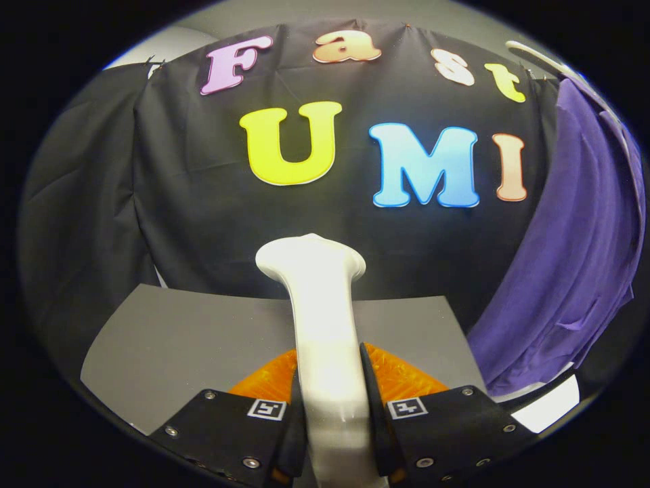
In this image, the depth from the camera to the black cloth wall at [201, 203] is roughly 25.8 in.
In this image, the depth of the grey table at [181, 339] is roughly 8.4 in.
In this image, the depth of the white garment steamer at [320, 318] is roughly 5.0 in.
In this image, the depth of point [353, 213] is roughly 27.3 in.
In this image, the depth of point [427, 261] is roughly 28.0 in.
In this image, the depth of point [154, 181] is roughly 23.1 in.
